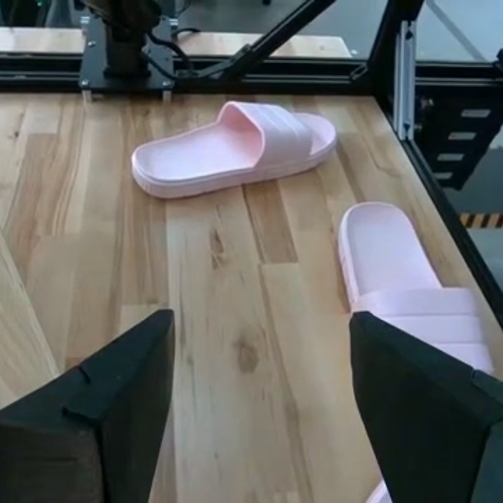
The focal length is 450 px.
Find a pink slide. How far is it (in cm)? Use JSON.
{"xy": [267, 141], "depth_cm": 49.6}
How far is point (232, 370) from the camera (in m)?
0.385
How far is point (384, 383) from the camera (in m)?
0.083
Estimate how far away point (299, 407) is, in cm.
37.0
